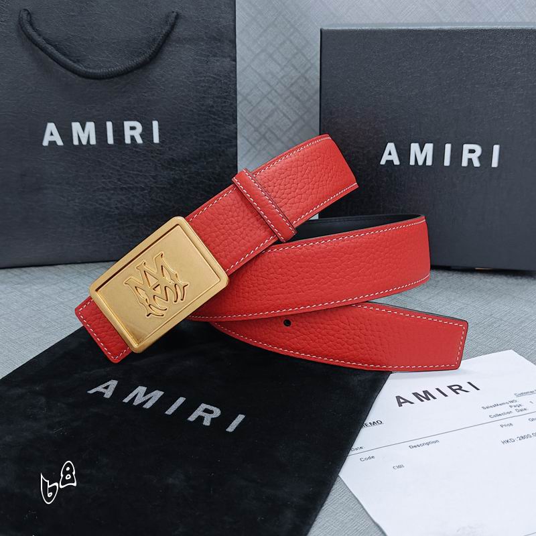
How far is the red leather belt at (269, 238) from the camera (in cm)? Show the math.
Endpoints: (75, 309), (466, 322)
True size ≈ 22.7 cm
Size in the image = √((466 - 75)² + (322 - 309)²) = 391 px
Focal length ≈ 660 px
Depth = focal length · true size / size in the image = 660 · 22.7 / 391 = 38.3 cm
